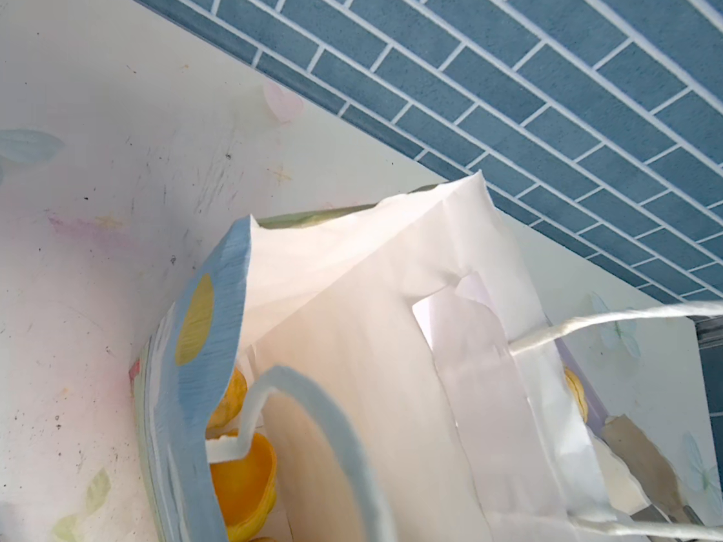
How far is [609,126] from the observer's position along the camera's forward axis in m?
0.607

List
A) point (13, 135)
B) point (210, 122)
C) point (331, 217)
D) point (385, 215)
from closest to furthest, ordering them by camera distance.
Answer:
1. point (331, 217)
2. point (385, 215)
3. point (13, 135)
4. point (210, 122)

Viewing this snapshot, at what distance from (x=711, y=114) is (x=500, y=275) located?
1.769 feet

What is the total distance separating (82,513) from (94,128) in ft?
1.068

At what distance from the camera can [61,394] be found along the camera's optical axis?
290 mm

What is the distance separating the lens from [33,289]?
30.7cm

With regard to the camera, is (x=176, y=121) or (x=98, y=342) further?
(x=176, y=121)

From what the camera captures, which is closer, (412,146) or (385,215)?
(385,215)

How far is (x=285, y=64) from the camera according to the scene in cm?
54.3

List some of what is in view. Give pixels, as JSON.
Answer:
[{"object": "orange bun", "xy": [248, 481]}]

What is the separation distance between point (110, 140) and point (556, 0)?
436mm

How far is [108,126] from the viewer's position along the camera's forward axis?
0.401 m

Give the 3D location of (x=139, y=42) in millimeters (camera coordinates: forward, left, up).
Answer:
(460, 241, 227)

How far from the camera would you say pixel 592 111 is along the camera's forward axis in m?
0.593

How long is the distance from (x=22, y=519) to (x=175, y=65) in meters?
0.439

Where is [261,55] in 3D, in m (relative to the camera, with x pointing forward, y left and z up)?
(0.533, 0.123, 0.232)

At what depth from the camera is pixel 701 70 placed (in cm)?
55.3

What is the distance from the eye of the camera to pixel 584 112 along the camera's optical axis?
593 mm
